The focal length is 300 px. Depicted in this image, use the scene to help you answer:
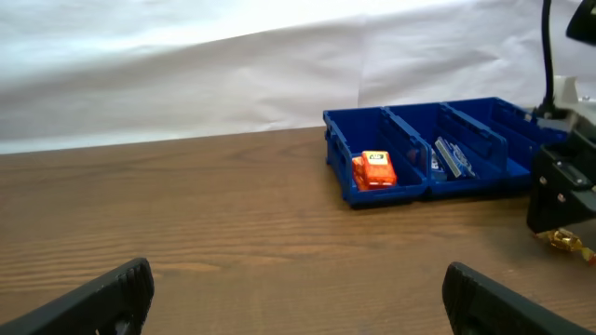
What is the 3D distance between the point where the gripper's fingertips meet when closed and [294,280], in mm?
221

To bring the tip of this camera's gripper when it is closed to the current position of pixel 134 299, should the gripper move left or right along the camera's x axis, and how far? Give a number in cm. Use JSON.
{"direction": "left", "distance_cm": 4.8}

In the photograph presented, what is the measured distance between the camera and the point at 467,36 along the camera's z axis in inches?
22.08

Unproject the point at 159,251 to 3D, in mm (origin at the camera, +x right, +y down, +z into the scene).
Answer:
(-152, 96, 346)

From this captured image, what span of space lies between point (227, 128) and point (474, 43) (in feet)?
1.655

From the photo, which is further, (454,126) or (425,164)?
(454,126)

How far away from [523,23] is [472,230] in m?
0.462

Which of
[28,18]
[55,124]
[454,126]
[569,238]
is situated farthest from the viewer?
[55,124]

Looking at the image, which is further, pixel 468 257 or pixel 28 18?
pixel 28 18

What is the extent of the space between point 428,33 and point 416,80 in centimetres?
8.7

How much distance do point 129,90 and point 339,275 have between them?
19.71 inches

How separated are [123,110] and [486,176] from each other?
61.8 centimetres

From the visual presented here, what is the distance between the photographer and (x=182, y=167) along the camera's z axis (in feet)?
1.676

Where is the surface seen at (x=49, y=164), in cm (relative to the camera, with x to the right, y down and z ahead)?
(-43.9, -0.7, 54.2)

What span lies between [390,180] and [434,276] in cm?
12.7

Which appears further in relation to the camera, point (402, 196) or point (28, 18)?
point (28, 18)

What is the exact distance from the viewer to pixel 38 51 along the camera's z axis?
0.514m

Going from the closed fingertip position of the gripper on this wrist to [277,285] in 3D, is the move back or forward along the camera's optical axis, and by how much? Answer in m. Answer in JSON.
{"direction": "forward", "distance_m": 0.203}

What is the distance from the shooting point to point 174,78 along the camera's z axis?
0.554 metres

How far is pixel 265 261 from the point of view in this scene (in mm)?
328

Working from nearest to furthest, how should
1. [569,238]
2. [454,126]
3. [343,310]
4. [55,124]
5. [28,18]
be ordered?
1. [343,310]
2. [569,238]
3. [454,126]
4. [28,18]
5. [55,124]

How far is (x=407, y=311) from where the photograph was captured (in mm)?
269

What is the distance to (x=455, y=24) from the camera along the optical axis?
547 millimetres

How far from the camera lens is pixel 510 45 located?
1.904 ft

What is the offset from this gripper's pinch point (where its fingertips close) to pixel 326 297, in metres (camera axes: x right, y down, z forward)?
(0.033, 0.086, 0.189)

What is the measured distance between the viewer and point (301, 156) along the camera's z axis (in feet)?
1.722

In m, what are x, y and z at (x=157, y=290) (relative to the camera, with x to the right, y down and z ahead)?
(-0.134, 0.123, 0.300)
